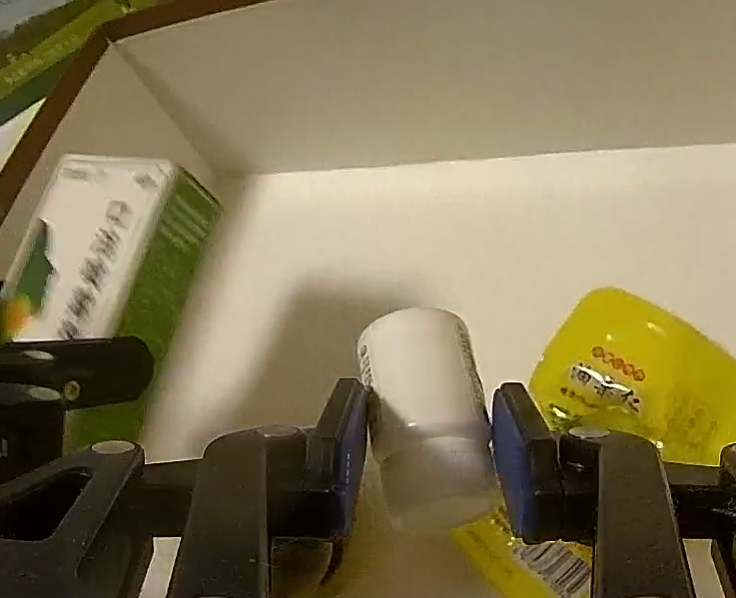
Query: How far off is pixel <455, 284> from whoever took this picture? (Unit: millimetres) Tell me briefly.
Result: Somewhere near 307 mm.
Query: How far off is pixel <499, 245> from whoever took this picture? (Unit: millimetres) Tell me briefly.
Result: Somewhere near 308 mm.
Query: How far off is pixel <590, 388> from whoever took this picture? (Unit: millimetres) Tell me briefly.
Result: Somewhere near 235 mm.
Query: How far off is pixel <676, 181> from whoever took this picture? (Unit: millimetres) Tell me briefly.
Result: Somewhere near 287 mm.
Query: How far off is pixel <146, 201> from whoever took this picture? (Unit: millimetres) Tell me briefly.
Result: Somewhere near 223 mm.
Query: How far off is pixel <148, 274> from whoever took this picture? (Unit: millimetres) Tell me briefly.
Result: Somewhere near 218 mm.
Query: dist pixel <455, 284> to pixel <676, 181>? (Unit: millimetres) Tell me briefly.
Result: Straight line: 102 mm.
